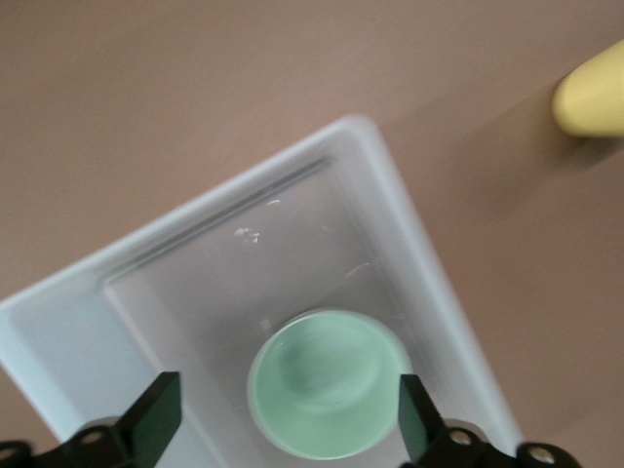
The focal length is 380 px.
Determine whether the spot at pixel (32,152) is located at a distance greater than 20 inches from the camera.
no
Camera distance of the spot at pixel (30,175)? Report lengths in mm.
The spot at pixel (30,175) sits 285 millimeters from the camera.
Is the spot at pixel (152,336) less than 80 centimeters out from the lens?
yes
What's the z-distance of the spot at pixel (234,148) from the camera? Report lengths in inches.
The z-distance from the camera to the spot at pixel (234,148) is 11.5 inches.
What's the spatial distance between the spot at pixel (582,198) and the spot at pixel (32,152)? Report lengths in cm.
The spot at pixel (582,198) and the spot at pixel (32,152) are 44.3 centimeters apart.
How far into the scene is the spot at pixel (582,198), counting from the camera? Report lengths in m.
The distance between the lens and the spot at pixel (582,198) is 0.318 meters.
